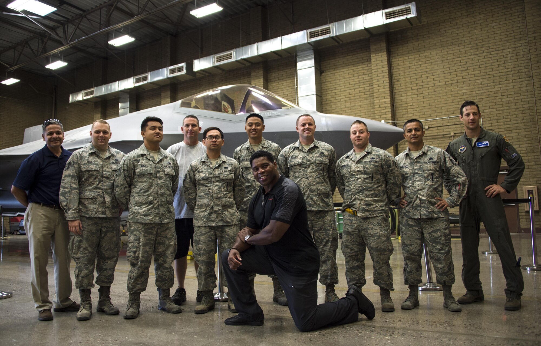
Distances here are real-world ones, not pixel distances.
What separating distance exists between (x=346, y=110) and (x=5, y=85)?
64.3 ft

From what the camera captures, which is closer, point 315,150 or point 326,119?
point 315,150

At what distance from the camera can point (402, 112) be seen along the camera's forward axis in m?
13.4

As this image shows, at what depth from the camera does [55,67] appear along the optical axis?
1730 cm

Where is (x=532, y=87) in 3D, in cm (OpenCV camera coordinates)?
(820, -268, 1149)

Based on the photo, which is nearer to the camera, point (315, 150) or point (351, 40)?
point (315, 150)

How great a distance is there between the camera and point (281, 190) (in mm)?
2932

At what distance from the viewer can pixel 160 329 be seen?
9.61ft

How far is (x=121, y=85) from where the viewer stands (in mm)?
18266

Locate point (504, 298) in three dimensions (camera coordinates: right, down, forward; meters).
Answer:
(2.38, 1.27, 3.74)

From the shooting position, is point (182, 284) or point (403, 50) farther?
point (403, 50)

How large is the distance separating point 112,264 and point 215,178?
1.29m

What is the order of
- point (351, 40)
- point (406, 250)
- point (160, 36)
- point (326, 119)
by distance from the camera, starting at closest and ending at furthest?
1. point (406, 250)
2. point (326, 119)
3. point (351, 40)
4. point (160, 36)

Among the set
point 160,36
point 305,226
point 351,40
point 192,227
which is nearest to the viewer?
point 305,226

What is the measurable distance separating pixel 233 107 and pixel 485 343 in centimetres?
497

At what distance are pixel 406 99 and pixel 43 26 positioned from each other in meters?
16.4

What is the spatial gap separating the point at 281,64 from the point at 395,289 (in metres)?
12.5

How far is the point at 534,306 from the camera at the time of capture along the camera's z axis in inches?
132

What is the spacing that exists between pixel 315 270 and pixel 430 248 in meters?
1.33

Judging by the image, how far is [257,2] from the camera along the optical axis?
15484 millimetres

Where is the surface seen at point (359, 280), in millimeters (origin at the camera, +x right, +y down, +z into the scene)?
(858, 1043, 3561)

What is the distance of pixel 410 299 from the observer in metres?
3.48

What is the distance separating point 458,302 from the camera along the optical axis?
3.59 meters
